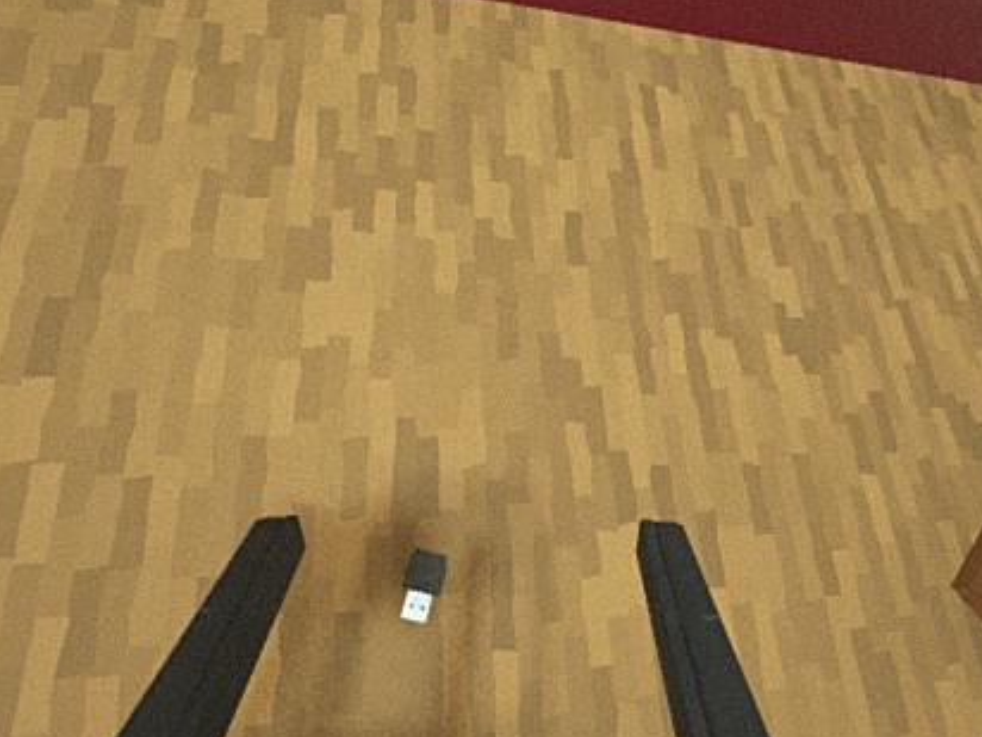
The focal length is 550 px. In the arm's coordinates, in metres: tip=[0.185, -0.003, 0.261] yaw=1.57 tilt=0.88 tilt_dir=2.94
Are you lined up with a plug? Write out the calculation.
Plug: pixel (423, 583)
Going straight down, the gripper lands at: (408, 538)
Error right in the picture ≈ 0.008 m
Error up in the picture ≈ -0.020 m
Picture right, in the arm's axes = (cos(yaw), sin(yaw)) = (cos(1.57), sin(1.57)) = (0.001, 1.000)
Picture up, in the arm's axes = (-sin(yaw), cos(yaw)) = (-1.000, 0.001)
Move = error right · picture right + error up · picture up = 0.008 · (0.001, 1.000) + (-0.020) · (-1.000, 0.001) = (0.020, 0.008) m
Target = tip + move = (0.185, -0.003) + (0.020, 0.008) = (0.205, 0.005) m
Distance to move = √(0.020² + 0.008²) = 0.022 m
Lined up (within 0.02 m)? 0.022 ≥ 0.02, so no
